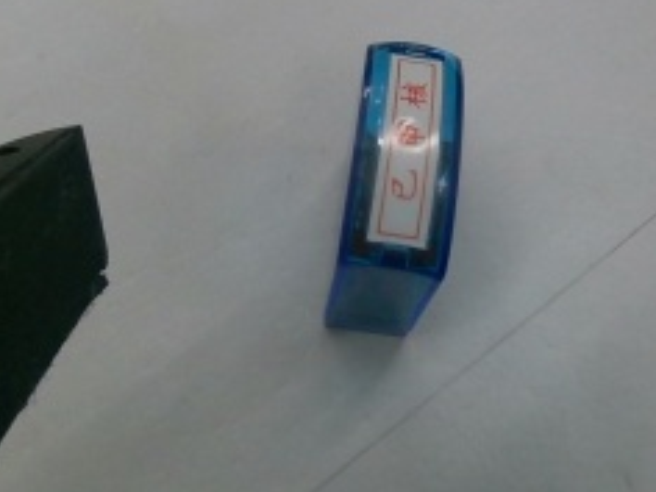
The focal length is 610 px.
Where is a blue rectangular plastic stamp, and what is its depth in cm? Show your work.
Pixel: (404, 165)
Edges: (352, 182), (454, 198)
Size in the image = sqrt((454 - 352)^2 + (198 - 182)^2) = 103 px
Physical size ≈ 1.8 cm
Depth = focal length * physical size / size in the image = 610 * 1.8 / 103 = 10.7 cm
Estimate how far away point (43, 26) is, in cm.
17.8
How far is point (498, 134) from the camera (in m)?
0.174
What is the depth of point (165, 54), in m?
0.177
